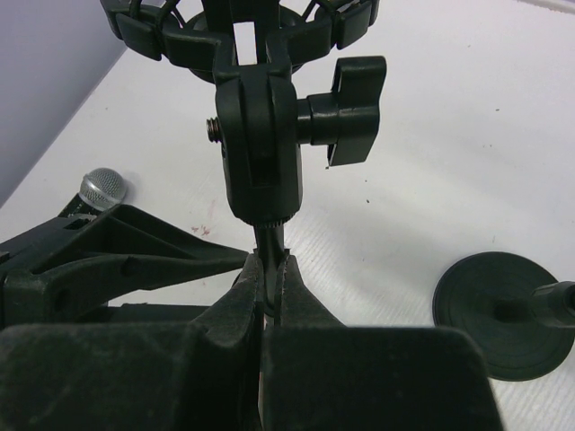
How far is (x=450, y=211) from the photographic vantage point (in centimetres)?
35.0

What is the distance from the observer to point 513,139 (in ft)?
1.17

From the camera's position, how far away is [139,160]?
0.47 metres

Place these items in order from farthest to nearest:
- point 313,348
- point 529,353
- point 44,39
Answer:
point 44,39 → point 529,353 → point 313,348

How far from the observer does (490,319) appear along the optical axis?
0.981 feet

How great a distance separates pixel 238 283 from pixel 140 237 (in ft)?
0.30

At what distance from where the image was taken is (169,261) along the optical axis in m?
0.16

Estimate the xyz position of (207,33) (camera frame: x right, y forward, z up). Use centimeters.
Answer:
(-2.6, 11.1, 5.8)

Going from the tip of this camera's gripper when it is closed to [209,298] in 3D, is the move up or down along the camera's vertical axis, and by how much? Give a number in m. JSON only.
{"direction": "down", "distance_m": 0.070}

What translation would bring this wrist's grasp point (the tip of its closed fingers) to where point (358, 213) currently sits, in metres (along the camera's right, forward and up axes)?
(0.078, 0.225, 0.024)

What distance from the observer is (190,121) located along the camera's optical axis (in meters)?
0.47

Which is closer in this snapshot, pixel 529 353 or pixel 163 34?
pixel 163 34

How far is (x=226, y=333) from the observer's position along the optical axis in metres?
0.07

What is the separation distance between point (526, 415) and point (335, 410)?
1.156 ft

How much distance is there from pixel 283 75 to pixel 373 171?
307 mm

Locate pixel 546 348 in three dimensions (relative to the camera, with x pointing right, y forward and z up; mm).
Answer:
(209, 284, -107)

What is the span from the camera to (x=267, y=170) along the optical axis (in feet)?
0.32

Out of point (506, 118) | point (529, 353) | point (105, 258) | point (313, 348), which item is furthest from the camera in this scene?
point (506, 118)

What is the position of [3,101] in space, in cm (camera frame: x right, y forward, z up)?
(-41.0, 49.9, 16.7)

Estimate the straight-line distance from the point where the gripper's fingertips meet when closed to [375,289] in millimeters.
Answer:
223

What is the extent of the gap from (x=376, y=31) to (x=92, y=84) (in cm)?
46.5

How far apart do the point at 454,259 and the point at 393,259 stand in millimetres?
57

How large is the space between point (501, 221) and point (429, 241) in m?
0.07

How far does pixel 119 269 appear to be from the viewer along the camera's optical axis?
0.14 m

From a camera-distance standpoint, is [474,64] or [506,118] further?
[474,64]

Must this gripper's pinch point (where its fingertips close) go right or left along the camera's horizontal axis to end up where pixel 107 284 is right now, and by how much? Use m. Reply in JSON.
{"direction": "left", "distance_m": 0.066}

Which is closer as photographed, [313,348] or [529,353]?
[313,348]
